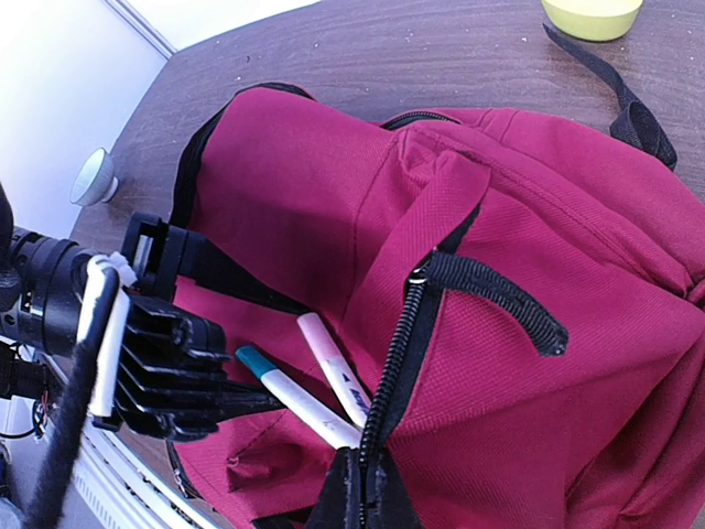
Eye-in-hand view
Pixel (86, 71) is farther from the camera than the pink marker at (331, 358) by 41.1 cm.
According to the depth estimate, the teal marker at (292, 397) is 18.0 cm from the camera.
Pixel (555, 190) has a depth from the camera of 14.8 cm.
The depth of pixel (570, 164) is 18.1 cm.
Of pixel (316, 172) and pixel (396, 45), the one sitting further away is pixel (396, 45).
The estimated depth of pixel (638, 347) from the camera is 12.0 cm.
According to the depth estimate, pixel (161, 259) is 15.3 cm from the camera.
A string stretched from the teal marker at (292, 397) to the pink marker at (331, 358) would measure 2.9 cm.
